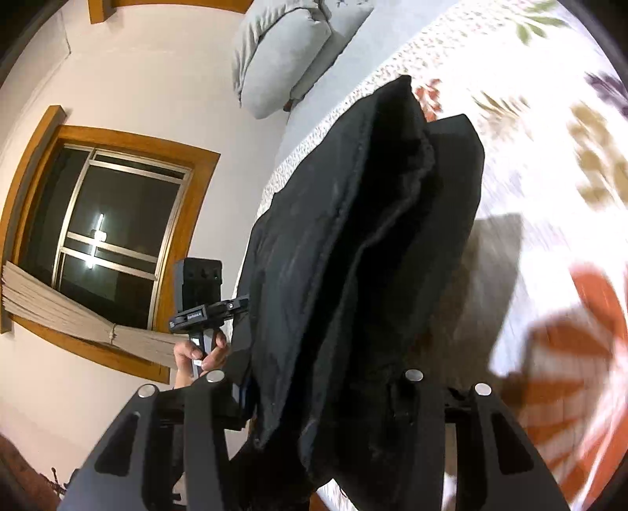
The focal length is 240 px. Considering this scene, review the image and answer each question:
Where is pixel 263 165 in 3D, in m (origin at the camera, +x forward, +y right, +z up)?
(1.680, -0.373, 0.767)

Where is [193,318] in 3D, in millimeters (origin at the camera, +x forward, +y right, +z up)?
(293, -163, -71)

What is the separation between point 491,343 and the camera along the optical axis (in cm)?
12.6

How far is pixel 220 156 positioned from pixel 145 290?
3.632ft

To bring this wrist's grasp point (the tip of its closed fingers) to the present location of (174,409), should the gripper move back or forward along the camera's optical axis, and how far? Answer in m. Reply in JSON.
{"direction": "back", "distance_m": 0.067}

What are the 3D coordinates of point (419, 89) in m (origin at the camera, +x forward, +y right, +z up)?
(0.268, 0.163, 0.273)

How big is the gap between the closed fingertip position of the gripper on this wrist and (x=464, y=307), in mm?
118

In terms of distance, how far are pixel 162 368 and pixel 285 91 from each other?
1.847m

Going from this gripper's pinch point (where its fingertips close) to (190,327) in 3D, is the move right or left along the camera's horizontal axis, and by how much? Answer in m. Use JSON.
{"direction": "left", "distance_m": 0.177}

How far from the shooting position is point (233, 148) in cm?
157.7

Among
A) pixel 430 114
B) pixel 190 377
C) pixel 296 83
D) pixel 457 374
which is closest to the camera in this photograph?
pixel 457 374

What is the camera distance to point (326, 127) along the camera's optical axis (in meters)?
0.592

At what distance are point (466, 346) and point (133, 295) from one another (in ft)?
6.014

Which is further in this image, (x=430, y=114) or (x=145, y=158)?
(x=145, y=158)

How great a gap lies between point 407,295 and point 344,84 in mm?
716

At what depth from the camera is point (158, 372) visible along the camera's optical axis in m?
1.326

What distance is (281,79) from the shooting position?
0.809 metres

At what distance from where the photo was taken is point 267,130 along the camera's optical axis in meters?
1.676

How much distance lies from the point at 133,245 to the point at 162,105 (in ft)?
3.669

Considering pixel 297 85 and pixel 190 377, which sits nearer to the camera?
pixel 190 377

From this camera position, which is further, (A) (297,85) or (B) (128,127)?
(B) (128,127)

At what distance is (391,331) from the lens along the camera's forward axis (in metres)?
0.091

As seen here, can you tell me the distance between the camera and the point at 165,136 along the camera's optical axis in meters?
1.349

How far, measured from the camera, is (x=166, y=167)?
1.417 m

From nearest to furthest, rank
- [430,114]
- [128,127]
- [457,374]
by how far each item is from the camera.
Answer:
1. [457,374]
2. [430,114]
3. [128,127]

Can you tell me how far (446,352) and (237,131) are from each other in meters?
1.929

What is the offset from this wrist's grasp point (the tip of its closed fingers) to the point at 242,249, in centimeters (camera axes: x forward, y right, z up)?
(148.3, -48.9, 15.6)
